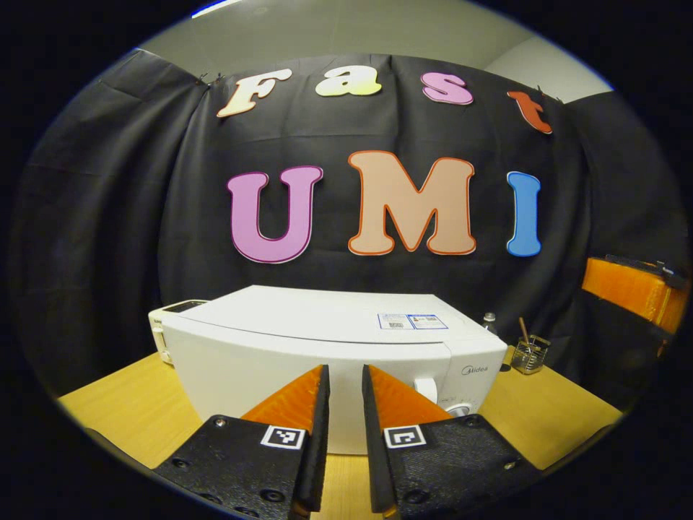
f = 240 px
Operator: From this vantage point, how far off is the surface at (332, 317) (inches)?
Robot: Around 11.3 in.
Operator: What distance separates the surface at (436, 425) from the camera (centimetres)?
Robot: Around 6.1 cm.
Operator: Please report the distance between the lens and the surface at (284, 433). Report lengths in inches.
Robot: Around 2.3 in.
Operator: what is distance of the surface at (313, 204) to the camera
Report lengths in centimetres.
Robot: Around 57.4 cm.
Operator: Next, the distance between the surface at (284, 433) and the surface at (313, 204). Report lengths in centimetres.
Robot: Around 56.9 cm.
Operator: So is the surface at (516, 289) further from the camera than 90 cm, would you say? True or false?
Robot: False.
